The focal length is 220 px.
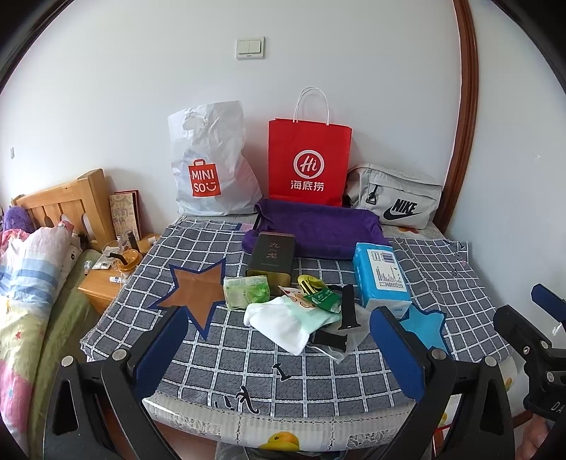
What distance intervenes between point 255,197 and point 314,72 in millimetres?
447

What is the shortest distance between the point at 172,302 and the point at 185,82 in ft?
2.19

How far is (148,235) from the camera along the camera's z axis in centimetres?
82.6

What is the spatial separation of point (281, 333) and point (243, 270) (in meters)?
0.19

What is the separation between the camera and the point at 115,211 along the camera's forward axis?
0.74 metres

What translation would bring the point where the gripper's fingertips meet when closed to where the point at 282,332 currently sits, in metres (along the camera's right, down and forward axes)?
(0.004, 0.082, 0.150)

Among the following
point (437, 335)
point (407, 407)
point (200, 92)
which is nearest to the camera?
point (407, 407)

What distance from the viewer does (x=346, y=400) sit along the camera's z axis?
23.6 cm

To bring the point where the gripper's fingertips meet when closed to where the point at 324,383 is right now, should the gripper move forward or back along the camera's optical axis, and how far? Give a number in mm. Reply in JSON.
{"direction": "forward", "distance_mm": 132}

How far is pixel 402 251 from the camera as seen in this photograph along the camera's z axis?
518mm

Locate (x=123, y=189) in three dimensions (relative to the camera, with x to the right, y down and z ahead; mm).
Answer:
(-669, -242, 739)

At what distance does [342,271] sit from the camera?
456 mm

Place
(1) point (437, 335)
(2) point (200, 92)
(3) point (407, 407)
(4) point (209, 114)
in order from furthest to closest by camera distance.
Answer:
1. (2) point (200, 92)
2. (4) point (209, 114)
3. (1) point (437, 335)
4. (3) point (407, 407)

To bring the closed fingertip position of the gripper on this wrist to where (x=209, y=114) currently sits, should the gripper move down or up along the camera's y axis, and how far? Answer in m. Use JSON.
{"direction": "up", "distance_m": 0.339}

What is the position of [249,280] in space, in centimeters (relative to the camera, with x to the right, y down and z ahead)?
(-5.0, 5.6, 35.2)

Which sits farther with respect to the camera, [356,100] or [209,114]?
[356,100]

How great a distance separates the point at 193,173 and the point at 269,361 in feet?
1.56

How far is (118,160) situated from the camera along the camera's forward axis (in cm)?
65.9

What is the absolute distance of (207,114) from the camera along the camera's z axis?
0.42 meters

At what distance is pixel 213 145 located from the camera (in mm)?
471

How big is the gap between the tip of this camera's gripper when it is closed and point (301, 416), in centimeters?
20.8

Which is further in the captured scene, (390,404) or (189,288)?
(189,288)

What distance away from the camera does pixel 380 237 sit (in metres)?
0.53

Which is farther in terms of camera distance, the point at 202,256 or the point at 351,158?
the point at 351,158

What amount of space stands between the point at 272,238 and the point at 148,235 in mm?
686

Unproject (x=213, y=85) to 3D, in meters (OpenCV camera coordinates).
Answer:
(-0.211, -0.511, 0.528)

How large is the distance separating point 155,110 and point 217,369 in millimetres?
799
